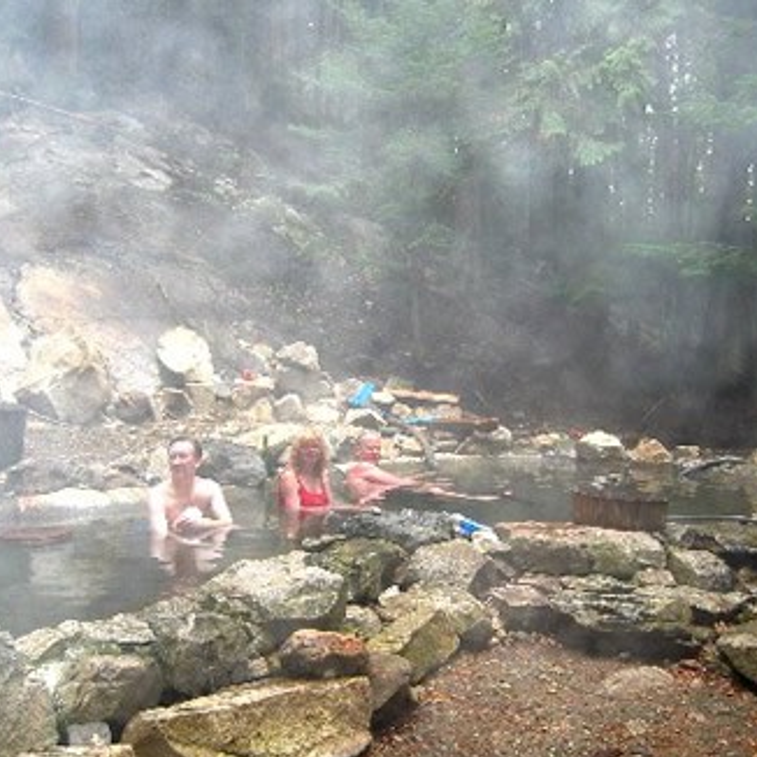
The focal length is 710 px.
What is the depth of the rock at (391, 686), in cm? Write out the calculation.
Opposite edges: (374, 651), (382, 730)
Actual size ≈ 34.2 cm
Size in the image = √((382 − 374)² + (730 − 651)²) = 79 px
Distance = focal length × actual size / size in the image = 710 × 34.2 / 79 = 307.4 cm
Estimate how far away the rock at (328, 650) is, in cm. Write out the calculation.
Opposite edges: (276, 654), (369, 653)
Actual size ≈ 38.2 cm
Size in the image = √((369 − 276)² + (654 − 653)²) = 93 px
Distance = focal length × actual size / size in the image = 710 × 38.2 / 93 = 291.6 cm
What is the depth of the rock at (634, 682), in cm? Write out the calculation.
Opposite edges: (602, 685), (674, 678)
Actual size ≈ 34.2 cm
Size in the image = √((674 − 602)² + (685 − 678)²) = 72 px
Distance = focal length × actual size / size in the image = 710 × 34.2 / 72 = 337.3 cm
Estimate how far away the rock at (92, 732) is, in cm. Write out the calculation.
Opposite edges: (65, 734), (112, 734)
Actual size ≈ 17.0 cm
Size in the image = 112 − 65 = 47 px
Distance = focal length × actual size / size in the image = 710 × 17.0 / 47 = 256.8 cm
